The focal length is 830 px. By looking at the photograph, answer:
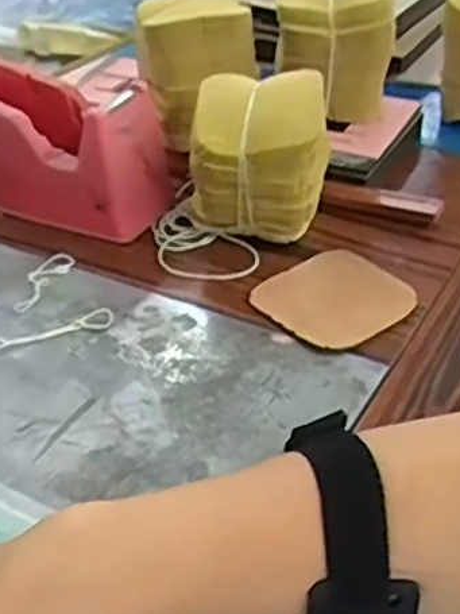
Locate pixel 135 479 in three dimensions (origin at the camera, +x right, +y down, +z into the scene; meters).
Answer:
(-0.047, 0.087, 0.411)

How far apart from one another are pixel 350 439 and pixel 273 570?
2.14 inches

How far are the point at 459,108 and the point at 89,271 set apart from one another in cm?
32.9

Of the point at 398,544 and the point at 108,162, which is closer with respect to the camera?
the point at 398,544

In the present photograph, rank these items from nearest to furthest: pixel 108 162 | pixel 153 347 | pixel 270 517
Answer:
pixel 270 517
pixel 153 347
pixel 108 162

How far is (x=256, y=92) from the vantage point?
0.53 metres

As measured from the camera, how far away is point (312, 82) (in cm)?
52.7

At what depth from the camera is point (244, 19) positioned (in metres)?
0.59

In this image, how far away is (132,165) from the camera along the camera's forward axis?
1.869ft

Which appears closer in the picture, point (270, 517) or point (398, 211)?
point (270, 517)

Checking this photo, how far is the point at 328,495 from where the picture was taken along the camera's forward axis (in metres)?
0.27

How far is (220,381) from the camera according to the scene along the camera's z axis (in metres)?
0.47

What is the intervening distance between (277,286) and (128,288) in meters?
0.10

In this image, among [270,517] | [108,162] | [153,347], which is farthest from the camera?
[108,162]

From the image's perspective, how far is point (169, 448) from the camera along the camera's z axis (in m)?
0.43

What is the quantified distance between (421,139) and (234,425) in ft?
1.17

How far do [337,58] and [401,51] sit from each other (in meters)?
0.15

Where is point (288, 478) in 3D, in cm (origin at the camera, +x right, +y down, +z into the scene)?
(1.9, 5.8, 28.0)

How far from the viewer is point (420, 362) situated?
1.547ft

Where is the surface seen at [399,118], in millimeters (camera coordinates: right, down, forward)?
(129, -144, 659)

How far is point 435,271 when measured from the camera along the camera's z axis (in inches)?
21.46

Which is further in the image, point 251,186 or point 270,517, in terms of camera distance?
point 251,186

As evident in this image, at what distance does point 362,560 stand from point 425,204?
0.36 m
